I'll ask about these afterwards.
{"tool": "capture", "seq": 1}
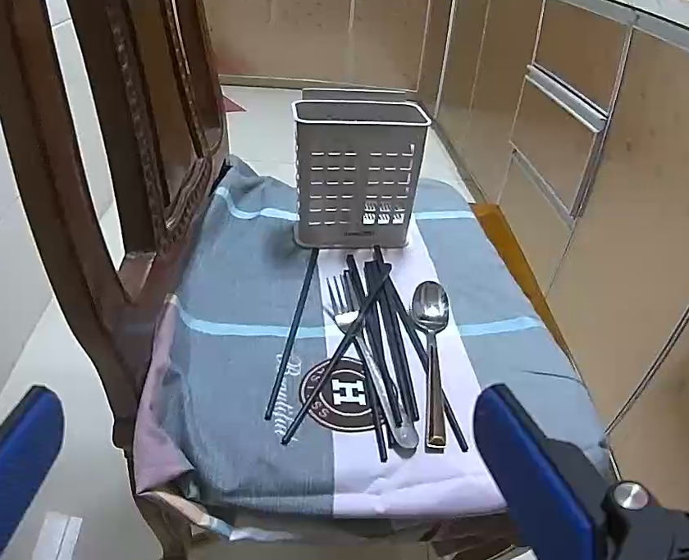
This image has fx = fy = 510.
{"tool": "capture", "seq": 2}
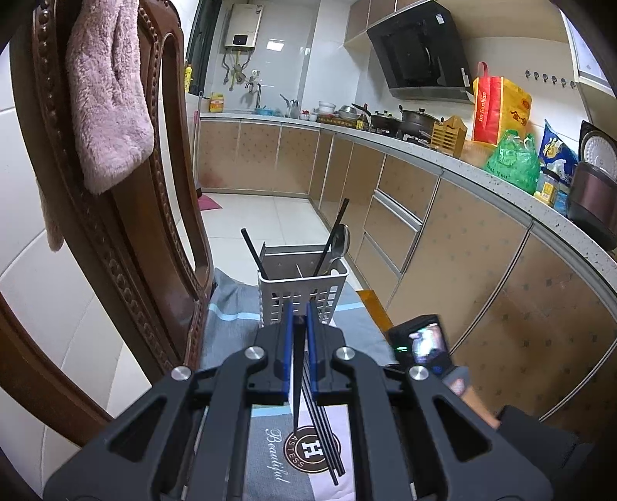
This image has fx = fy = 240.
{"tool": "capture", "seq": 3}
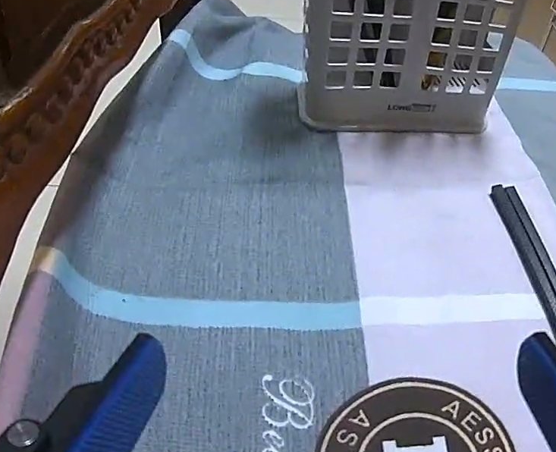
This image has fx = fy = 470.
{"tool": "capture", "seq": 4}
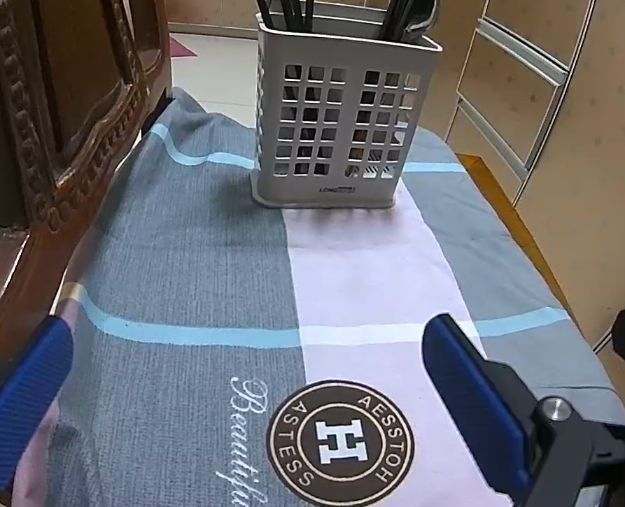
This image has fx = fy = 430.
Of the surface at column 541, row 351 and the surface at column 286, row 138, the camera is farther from the surface at column 286, row 138.
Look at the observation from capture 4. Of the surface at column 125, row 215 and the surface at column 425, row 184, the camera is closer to the surface at column 125, row 215.
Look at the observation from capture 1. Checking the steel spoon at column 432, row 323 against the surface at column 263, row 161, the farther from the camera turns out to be the surface at column 263, row 161.
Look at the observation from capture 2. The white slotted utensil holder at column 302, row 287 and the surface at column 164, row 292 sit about 8.0 inches from each other.
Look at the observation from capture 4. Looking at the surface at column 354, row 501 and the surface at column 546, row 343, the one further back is the surface at column 546, row 343.
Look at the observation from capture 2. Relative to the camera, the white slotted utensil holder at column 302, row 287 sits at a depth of 14.3 inches.
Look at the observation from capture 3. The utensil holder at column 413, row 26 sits 9.7 inches from the camera.
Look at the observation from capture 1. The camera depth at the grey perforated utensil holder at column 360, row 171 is 21.0 inches.
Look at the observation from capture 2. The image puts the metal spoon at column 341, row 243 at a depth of 15.9 inches.
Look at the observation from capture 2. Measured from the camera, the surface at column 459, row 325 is 24.2 inches away.
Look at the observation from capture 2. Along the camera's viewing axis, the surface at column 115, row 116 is 4.5 inches out.
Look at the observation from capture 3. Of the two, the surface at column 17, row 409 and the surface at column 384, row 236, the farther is the surface at column 384, row 236.
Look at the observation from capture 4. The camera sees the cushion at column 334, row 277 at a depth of 12.8 inches.
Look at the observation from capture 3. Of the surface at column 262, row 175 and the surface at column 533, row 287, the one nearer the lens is the surface at column 533, row 287.
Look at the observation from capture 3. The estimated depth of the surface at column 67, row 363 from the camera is 7.1 inches.
